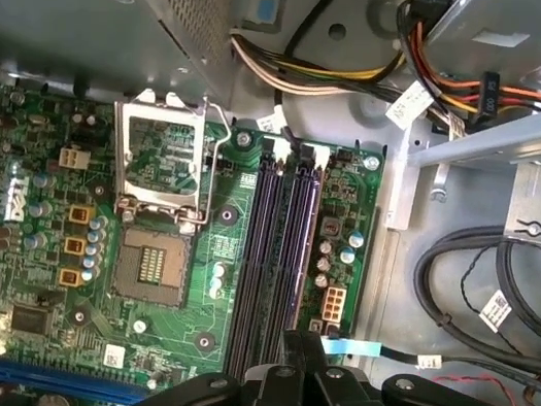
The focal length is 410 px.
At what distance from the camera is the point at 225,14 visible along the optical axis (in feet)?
0.625

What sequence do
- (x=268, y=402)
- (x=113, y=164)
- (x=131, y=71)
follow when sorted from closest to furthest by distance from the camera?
(x=268, y=402) → (x=131, y=71) → (x=113, y=164)

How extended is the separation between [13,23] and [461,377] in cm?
27.7

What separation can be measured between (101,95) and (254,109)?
91mm

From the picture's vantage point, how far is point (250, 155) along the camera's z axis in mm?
229

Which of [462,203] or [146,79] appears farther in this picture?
[462,203]

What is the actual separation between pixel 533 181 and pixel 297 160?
0.112 metres

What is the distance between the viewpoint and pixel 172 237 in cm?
23.0

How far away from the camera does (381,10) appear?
0.769 feet

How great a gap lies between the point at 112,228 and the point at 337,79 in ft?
0.498

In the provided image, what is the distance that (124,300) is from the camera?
23.5 centimetres

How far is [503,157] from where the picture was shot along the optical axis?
0.581ft

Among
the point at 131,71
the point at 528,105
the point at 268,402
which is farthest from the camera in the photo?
the point at 528,105

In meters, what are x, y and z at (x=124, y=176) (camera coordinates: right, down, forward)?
(-0.080, -0.014, 0.224)

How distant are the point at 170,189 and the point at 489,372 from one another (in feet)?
0.697

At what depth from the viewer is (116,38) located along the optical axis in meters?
0.137

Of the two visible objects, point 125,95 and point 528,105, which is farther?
point 125,95

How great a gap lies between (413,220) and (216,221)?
11.6 centimetres

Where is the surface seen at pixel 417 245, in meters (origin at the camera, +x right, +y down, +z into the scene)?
(0.088, 0.026, 0.242)

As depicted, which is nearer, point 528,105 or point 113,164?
point 528,105

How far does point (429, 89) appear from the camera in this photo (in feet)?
0.610

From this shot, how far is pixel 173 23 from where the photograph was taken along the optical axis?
126mm

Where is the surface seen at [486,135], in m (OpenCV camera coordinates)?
(0.072, -0.022, 0.135)
